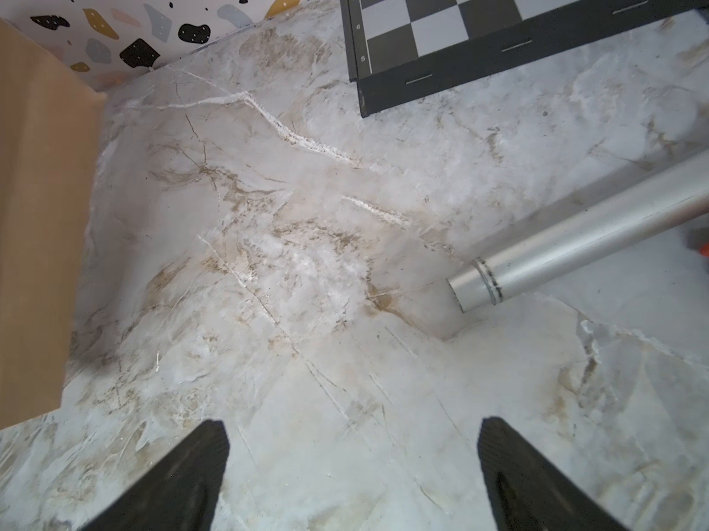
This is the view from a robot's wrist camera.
Lining up with the chessboard at (442, 40) — what's the left/right and up/down move for the gripper?
[1] left by 7.0 centimeters, then up by 13.2 centimeters [2] left by 7.0 centimeters, then down by 13.2 centimeters [3] right by 7.0 centimeters, then up by 13.2 centimeters [4] right by 7.0 centimeters, then down by 13.2 centimeters
Answer: 3
how far left-right is the silver metal tube at (602, 230) relative to the hand
[1] left by 14.6 centimeters [2] right by 14.6 centimeters
Answer: 2
Should the gripper go up or down in the onboard camera view so it's aimed squarely at the silver metal tube at (602, 230)?
[1] down [2] up
Answer: 2
How far forward of the tool tip is the silver metal tube at (602, 230), along the tool axis?
[1] 4.9 centimeters [2] 10.5 centimeters
Answer: 2
